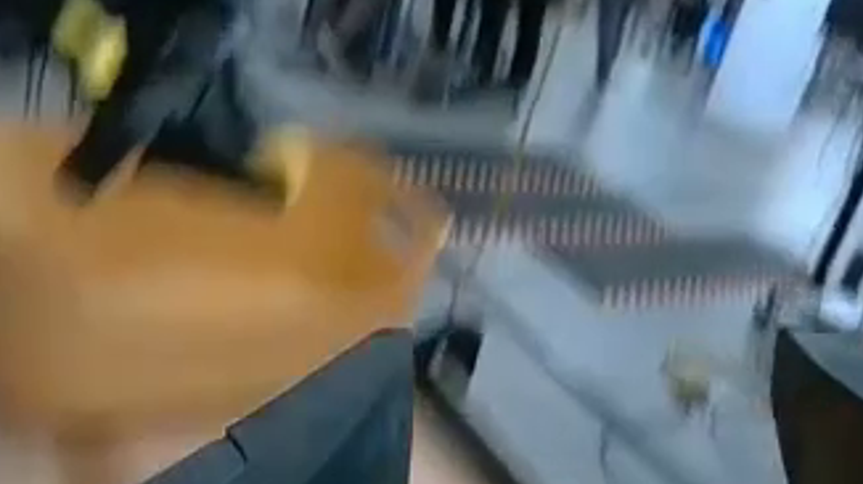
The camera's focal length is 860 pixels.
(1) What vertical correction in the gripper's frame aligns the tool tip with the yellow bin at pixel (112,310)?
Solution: It's 14.6 centimeters down.
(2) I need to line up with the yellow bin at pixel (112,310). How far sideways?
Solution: Just about 22.1 centimeters to the left.
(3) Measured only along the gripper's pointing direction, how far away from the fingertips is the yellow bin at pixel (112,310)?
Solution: 30.8 centimeters forward.
